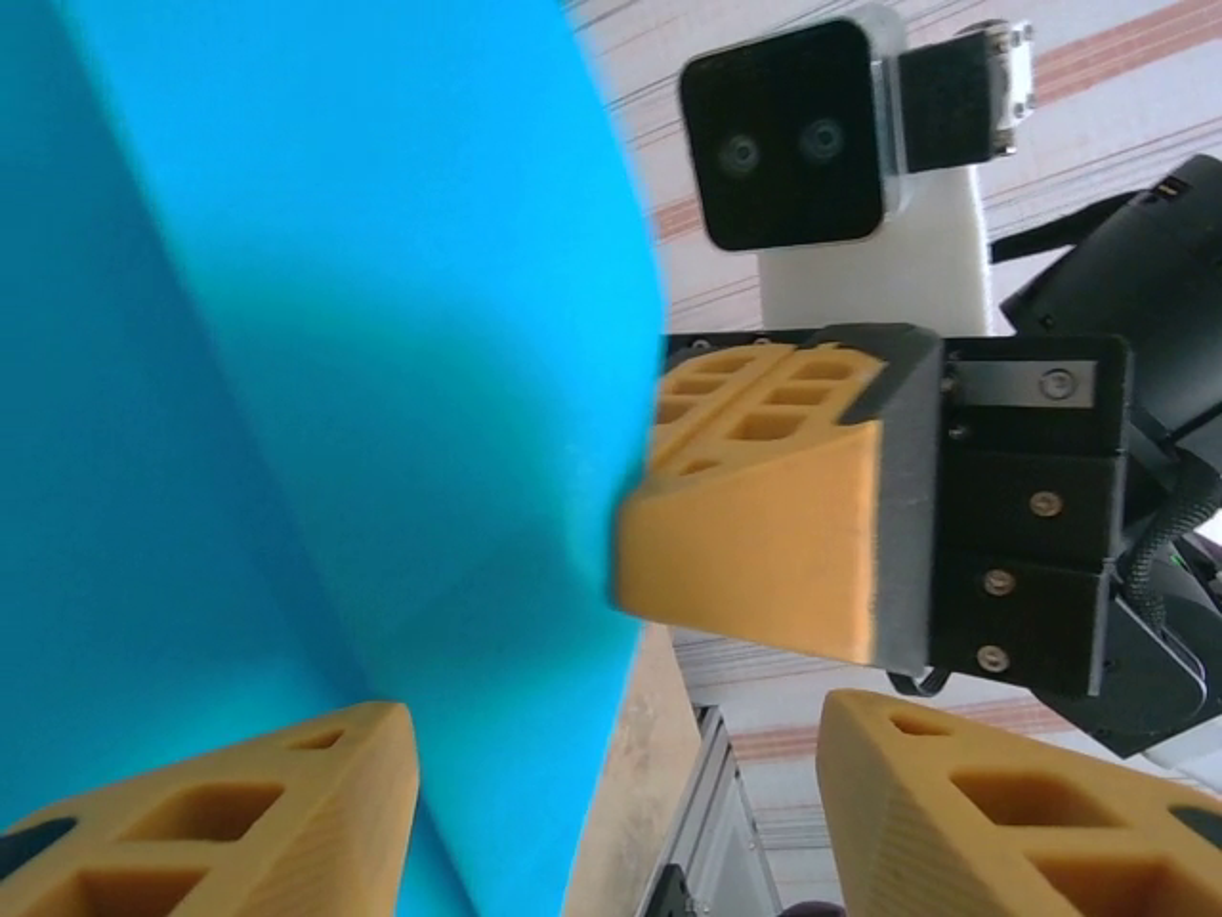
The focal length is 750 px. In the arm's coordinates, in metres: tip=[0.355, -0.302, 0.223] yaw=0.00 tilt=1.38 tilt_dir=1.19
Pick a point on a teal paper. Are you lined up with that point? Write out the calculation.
Teal paper: at (333, 325)
Where the gripper would land if it went straight down: (528, 739)
Error right in the image ≈ -0.054 m
Error up in the image ≈ 0.021 m
Image right, in the arm's axes = (cos(yaw), sin(yaw)) = (cos(0.00), sin(0.00)) = (1.000, 0.000)
Image up, in the arm's axes = (-sin(yaw), cos(yaw)) = (0.000, 1.000)
Move = error right × image right + error up × image up = -0.054 × (1.000, 0.000) + 0.021 × (0.000, 1.000) = (-0.054, 0.021) m
New position = tip + move = (0.355, -0.302) + (-0.054, 0.021) = (0.301, -0.281) m
Distance to move = √((-0.054)² + 0.021²) = 0.058 m
Lined up (within 0.02 m)? 0.058 ≥ 0.02, so no
